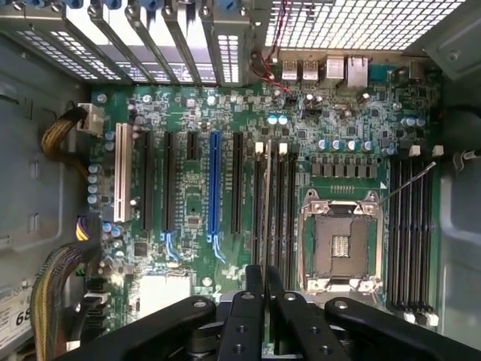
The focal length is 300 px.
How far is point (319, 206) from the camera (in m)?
0.265
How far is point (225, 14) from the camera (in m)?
0.159
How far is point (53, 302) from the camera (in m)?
0.189
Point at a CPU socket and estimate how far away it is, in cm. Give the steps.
Location: (338, 241)
Opposite edges: (338, 289), (341, 201)
Apparent size = √((341 − 338)² + (289 − 201)²) = 88 px
True size ≈ 8.0 cm
Depth = focal length × true size / apparent size = 300 × 8.0 / 88 = 27.3 cm
